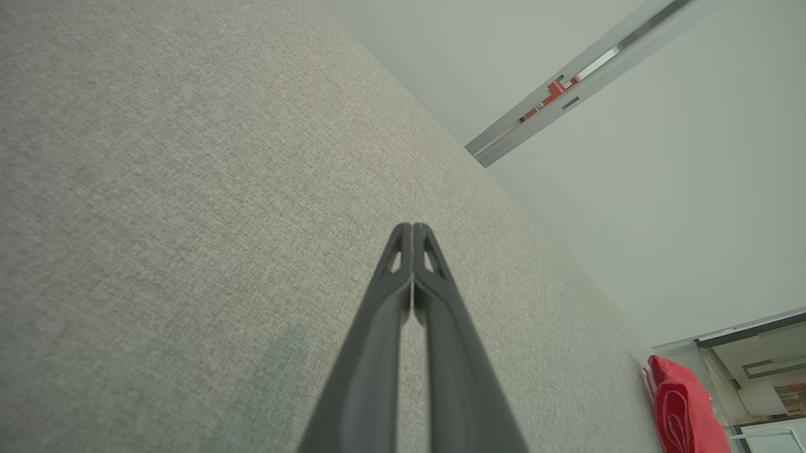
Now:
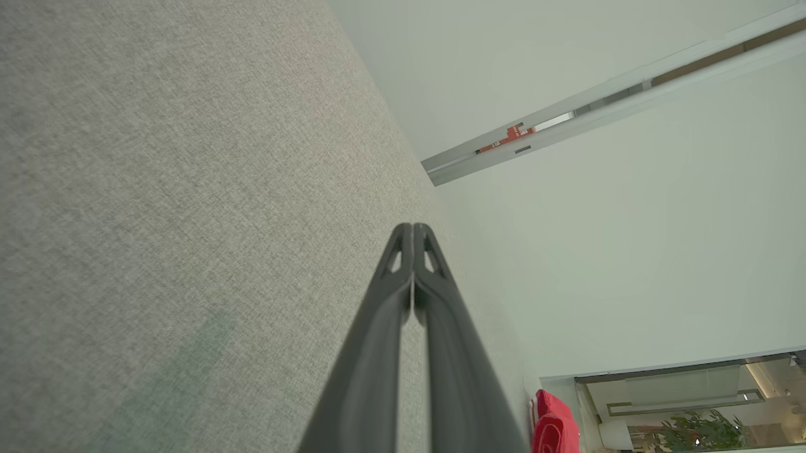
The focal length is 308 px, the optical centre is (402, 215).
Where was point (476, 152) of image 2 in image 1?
[520, 120]
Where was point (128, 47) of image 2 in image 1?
[161, 96]
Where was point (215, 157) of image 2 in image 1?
[253, 173]
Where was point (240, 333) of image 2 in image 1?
[307, 329]
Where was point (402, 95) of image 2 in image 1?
[428, 86]
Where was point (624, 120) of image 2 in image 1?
[680, 37]
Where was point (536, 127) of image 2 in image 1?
[580, 75]
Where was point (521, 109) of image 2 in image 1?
[554, 61]
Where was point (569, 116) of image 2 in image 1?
[614, 51]
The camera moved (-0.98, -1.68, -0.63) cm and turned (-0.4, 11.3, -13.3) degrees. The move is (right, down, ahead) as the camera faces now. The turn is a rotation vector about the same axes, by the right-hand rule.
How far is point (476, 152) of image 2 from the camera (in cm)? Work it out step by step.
In image 1: (520, 120)
Lens distortion: small
Without the rotation = (520, 120) rotated by (0.4, -11.3, 13.3) degrees = (473, 145)
Parallax in y = 145 − 152 = -7 px, too small to triangulate
Depth ≈ 73.0 cm
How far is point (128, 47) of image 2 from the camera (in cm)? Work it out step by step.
In image 1: (161, 96)
Lens distortion: too large to triangulate
Depth ≈ 13.9 cm
